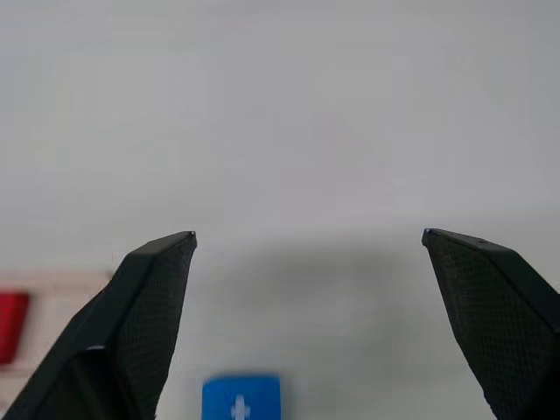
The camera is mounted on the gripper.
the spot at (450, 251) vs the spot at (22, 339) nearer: the spot at (450, 251)
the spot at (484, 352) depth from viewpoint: 74 millimeters
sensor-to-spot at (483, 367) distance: 75 millimeters
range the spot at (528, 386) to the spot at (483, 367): 13 millimeters
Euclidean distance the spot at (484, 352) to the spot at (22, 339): 171 millimeters
